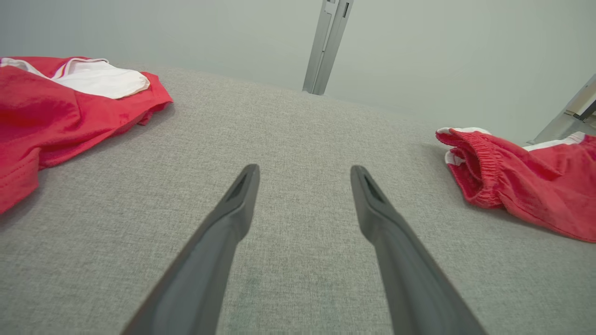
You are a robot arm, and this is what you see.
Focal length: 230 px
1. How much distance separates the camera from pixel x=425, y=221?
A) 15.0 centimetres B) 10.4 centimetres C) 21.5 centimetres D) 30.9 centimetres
C
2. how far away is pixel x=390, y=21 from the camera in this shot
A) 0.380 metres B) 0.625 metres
B
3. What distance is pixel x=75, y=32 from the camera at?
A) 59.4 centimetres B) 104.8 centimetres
A
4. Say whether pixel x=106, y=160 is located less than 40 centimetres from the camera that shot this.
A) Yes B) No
A
